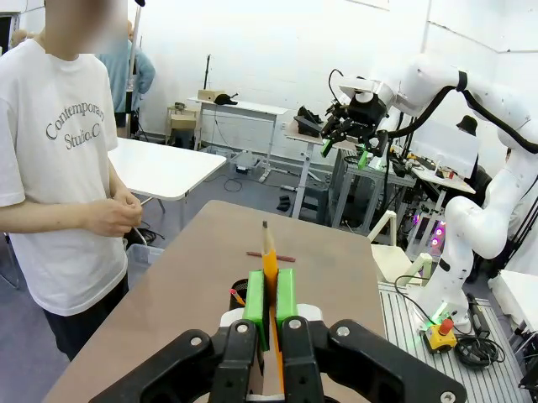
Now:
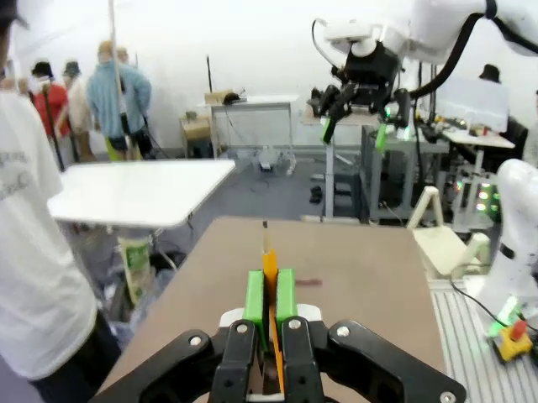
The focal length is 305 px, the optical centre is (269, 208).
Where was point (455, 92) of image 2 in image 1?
[430, 135]
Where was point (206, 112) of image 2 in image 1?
[195, 107]
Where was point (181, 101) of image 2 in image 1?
[173, 90]
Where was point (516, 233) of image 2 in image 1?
[454, 252]
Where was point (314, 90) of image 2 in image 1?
[302, 108]
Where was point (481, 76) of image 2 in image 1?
[458, 125]
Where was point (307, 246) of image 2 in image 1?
[285, 234]
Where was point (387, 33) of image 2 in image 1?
[382, 88]
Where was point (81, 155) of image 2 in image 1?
hidden
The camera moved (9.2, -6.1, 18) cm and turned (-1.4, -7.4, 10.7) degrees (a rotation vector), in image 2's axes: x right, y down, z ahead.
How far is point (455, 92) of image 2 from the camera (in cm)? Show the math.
Same point in image 1: (430, 135)
Lens distortion: too large to triangulate
Depth by eye ≈ 206.4 cm
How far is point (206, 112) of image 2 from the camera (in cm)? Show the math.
Same point in image 1: (195, 107)
Lens distortion: too large to triangulate
Depth by eye ≈ 438.5 cm
